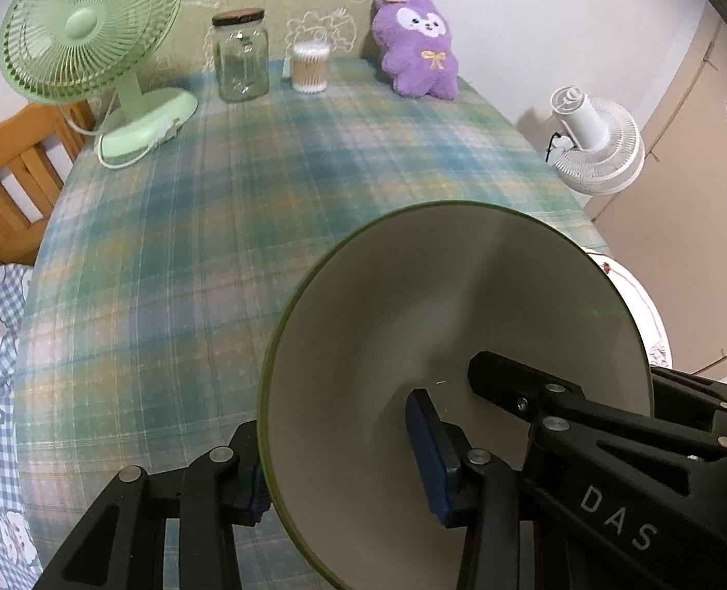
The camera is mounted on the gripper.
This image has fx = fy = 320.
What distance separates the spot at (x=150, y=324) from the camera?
0.206 m

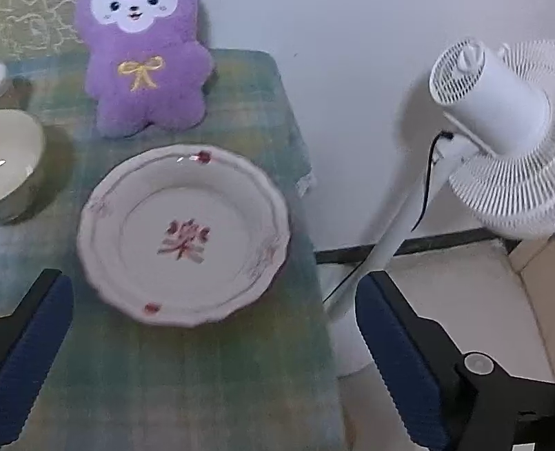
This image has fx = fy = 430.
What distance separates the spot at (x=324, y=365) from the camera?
0.320 m

